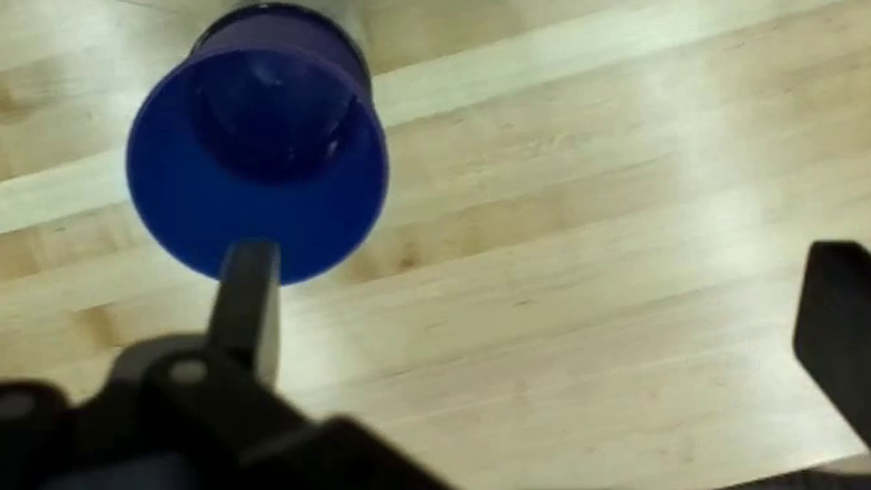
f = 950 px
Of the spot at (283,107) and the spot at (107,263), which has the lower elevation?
The spot at (107,263) is lower.
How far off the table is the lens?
It's 44.7 cm up.
